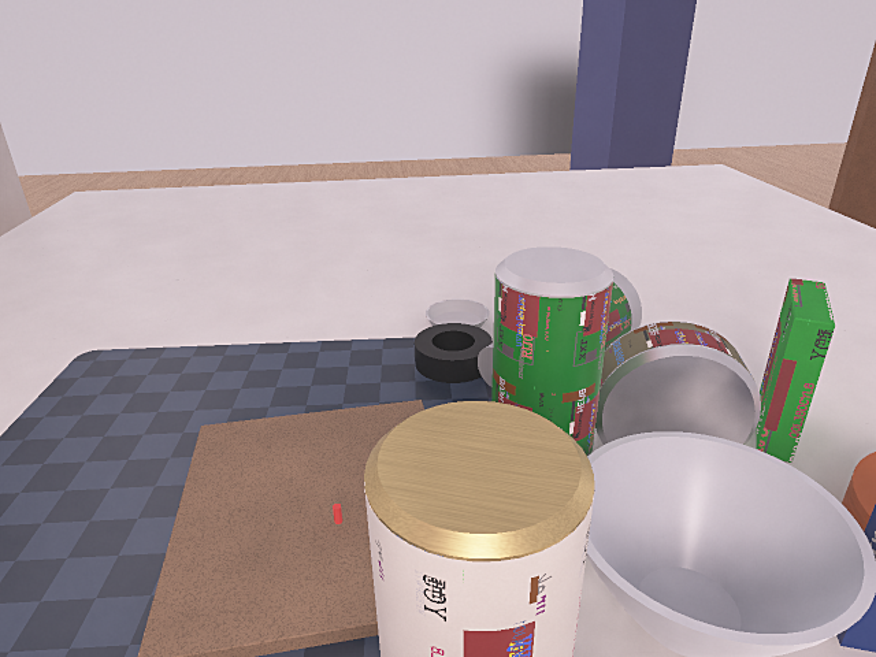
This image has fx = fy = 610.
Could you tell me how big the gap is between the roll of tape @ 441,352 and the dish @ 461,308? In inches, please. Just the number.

0.3

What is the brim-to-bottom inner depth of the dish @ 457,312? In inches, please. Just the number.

0.3

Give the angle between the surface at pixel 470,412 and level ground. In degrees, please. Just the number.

0

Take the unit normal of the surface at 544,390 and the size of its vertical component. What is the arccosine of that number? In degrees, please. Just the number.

90

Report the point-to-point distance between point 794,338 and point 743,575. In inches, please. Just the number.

5.1

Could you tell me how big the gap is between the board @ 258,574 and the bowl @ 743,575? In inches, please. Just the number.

2.1

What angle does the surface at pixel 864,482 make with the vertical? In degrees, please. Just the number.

90

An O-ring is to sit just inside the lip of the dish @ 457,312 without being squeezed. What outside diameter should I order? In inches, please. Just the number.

2.0

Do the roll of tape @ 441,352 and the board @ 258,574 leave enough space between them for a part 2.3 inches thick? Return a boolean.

False

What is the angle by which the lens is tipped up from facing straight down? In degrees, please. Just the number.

63

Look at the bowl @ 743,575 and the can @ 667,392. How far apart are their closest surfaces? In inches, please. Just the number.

1.3

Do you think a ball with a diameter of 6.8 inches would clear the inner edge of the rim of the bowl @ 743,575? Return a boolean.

False

